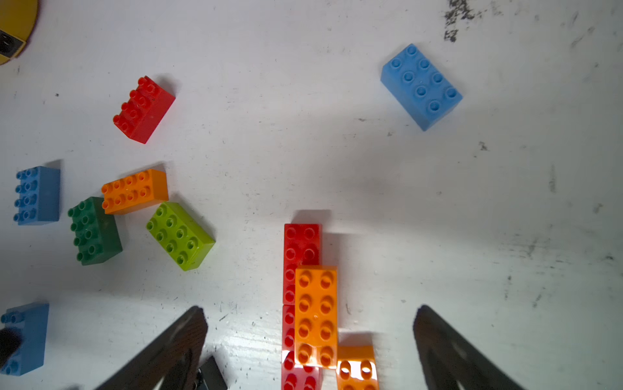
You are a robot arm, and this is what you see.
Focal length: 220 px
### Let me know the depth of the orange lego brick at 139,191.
22.6 cm

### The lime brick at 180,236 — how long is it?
6.6 cm

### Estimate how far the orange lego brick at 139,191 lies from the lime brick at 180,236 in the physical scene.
6.6 cm

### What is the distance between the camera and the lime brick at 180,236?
21.3 cm

